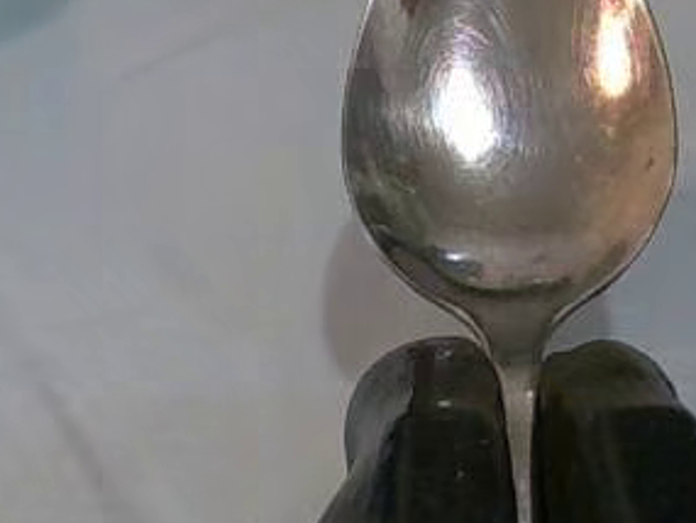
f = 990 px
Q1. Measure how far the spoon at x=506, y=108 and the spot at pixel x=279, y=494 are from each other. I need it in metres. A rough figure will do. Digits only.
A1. 0.05

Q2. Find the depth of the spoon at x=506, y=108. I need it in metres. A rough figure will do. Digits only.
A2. 0.12

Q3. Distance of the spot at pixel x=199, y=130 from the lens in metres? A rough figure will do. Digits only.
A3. 0.18

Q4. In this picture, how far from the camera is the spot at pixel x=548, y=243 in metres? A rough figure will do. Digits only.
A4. 0.11

